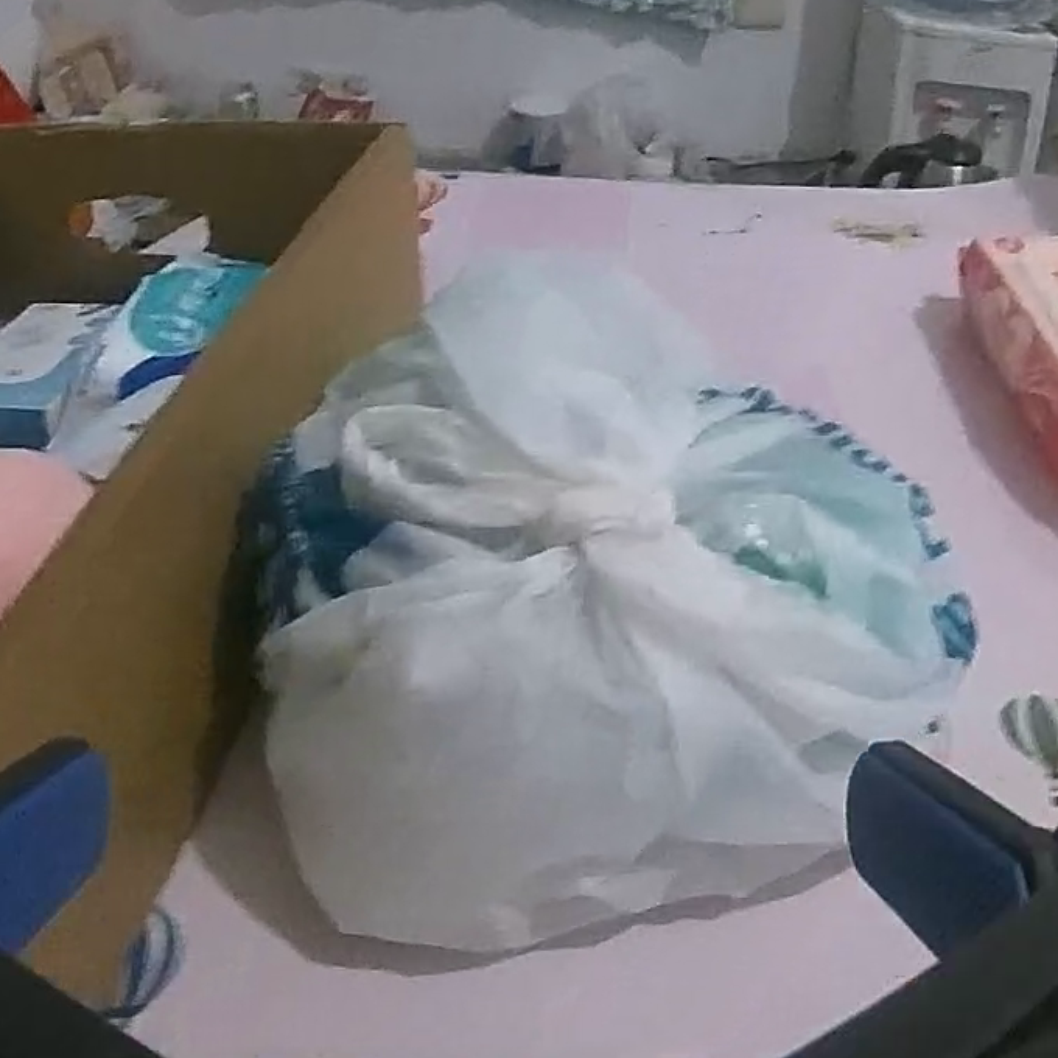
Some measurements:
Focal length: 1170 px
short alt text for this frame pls Tied white plastic bag beside a cardboard box
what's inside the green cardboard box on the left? The box is brown; it holds packets and small boxes
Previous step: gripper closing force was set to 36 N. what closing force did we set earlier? 36 N
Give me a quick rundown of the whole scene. A tied, translucent white bag sits on a pale pink surface between two blue-padded gripper fingers. To its left is an open brown cardboard box with packaged items inside, and a pinkish-red package is at the right edge. Behind are assorted items along a pale wall and what looks like a water dispenser.
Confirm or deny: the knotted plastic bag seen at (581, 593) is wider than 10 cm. Yes
